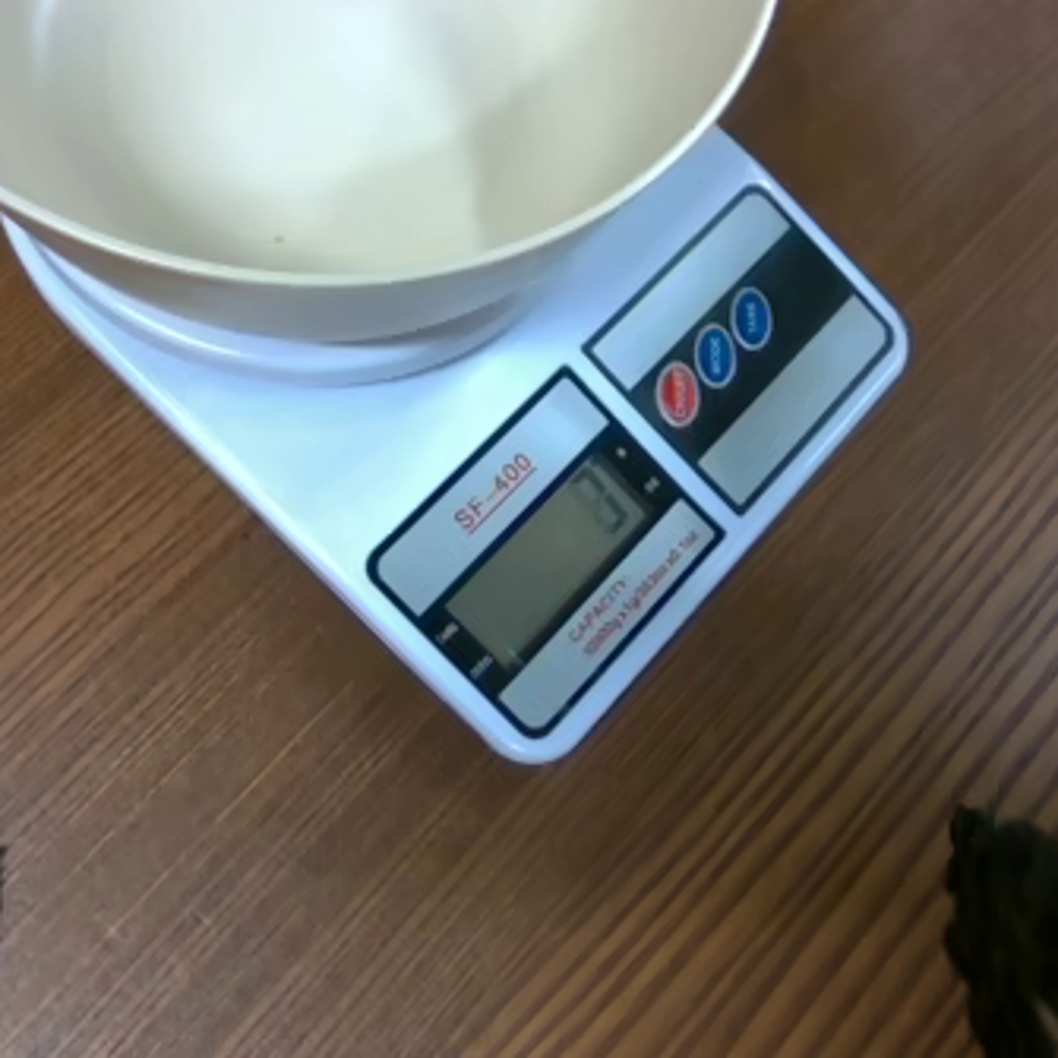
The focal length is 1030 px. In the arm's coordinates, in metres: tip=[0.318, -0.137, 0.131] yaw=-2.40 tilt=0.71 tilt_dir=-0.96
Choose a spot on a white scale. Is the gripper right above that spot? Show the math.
White scale: pixel (525, 497)
Spot straight below the gripper: (418, 801)
Gap right in the picture ≈ 0.022 m
Gap up in the picture ≈ 0.067 m
Picture right, in the arm's axes = (cos(yaw), sin(yaw)) = (cos(-2.40), sin(-2.40)) = (-0.737, -0.675)
Picture up, in the arm's axes = (-sin(yaw), cos(yaw)) = (0.675, -0.737)
Move = gap right * picture right + gap up * picture up = 0.022 * (-0.737, -0.675) + 0.067 * (0.675, -0.737) = (0.029, -0.064) m
Goal = tip + move = (0.318, -0.137) + (0.029, -0.064) = (0.347, -0.201) m
Distance to move = sqrt(0.029^2 + (-0.064)^2) = 0.070 m
Lined up (within 0.02 m)? 0.070 >= 0.02, so no
